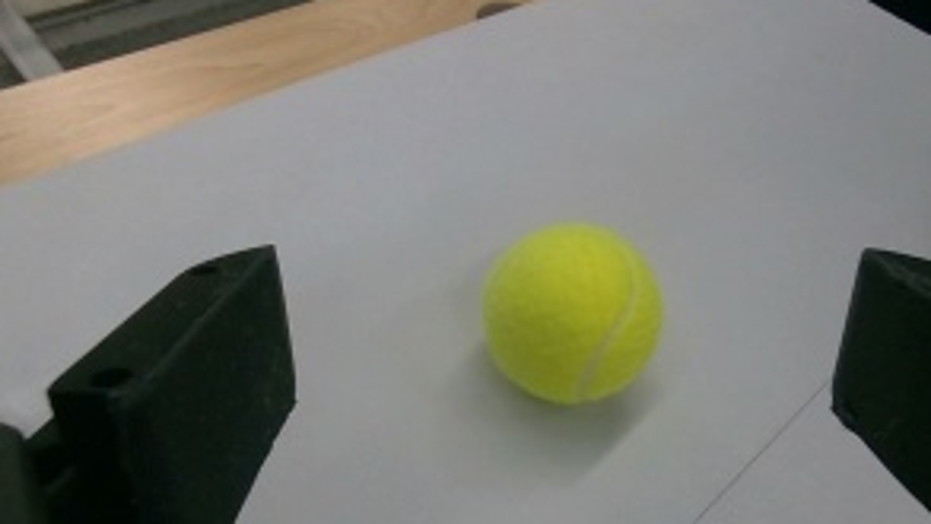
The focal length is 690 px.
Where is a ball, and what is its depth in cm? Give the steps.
Position in the image: (573, 312)
Edges: (573, 223), (573, 404)
Size in the image = 404 - 223 = 181 px
True size: about 6.4 cm
Distance from the camera = focal length * true size / size in the image = 690 * 6.4 / 181 = 24.4 cm
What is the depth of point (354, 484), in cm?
23.2
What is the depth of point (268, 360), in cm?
9.3
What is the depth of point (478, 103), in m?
0.38
